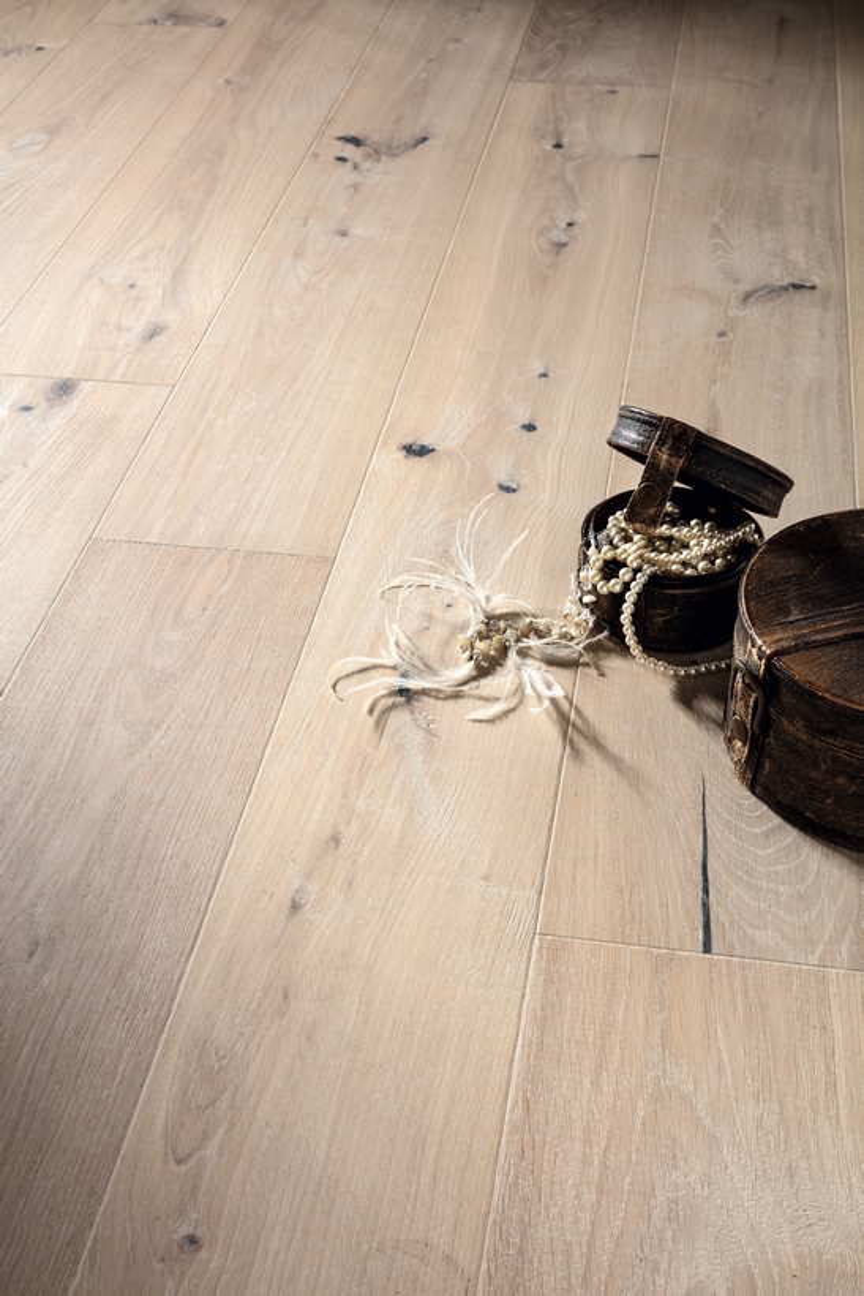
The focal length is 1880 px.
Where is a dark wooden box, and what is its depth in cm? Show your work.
Position in the image: (697, 497)
Endpoints: (672, 651), (691, 427)
Size in the image = sqrt((691 - 672)^2 + (651 - 427)^2) = 225 px
Actual size ≈ 15.4 cm
Distance from the camera = focal length * actual size / size in the image = 1880 * 15.4 / 225 = 128.7 cm
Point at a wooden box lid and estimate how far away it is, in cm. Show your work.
Position in the image: (703, 460)
Endpoints: (618, 421), (784, 497)
Size in the image = sqrt((784 - 618)^2 + (497 - 421)^2) = 183 px
Actual size ≈ 12.2 cm
Distance from the camera = focal length * actual size / size in the image = 1880 * 12.2 / 183 = 125.3 cm
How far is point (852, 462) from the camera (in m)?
1.518
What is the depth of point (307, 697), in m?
1.348
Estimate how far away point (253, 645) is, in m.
1.391
